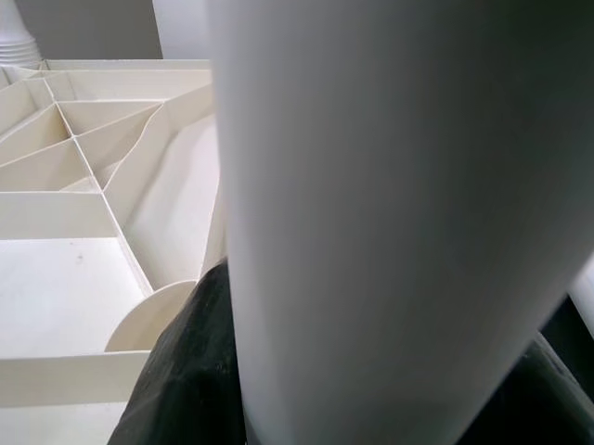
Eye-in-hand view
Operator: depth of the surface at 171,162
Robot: 13.4 in.
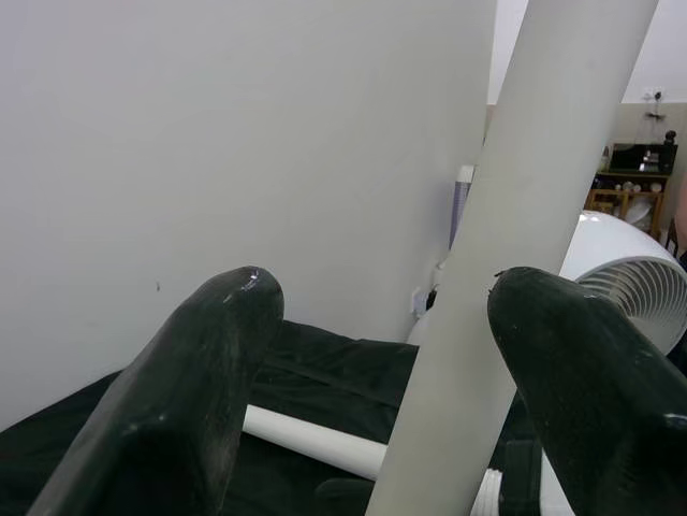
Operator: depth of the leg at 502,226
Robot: 4.1 in.
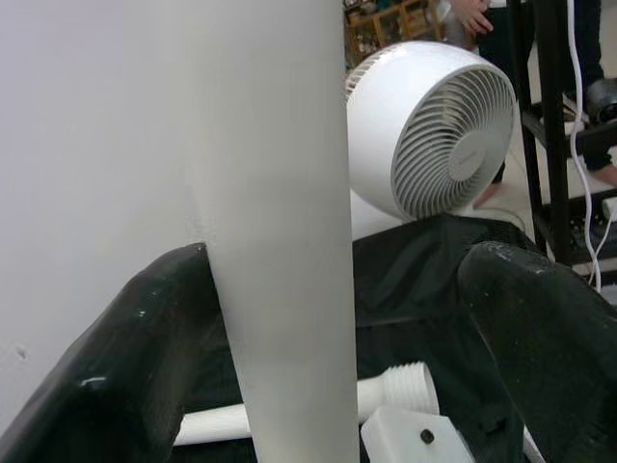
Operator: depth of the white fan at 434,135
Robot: 22.6 in.
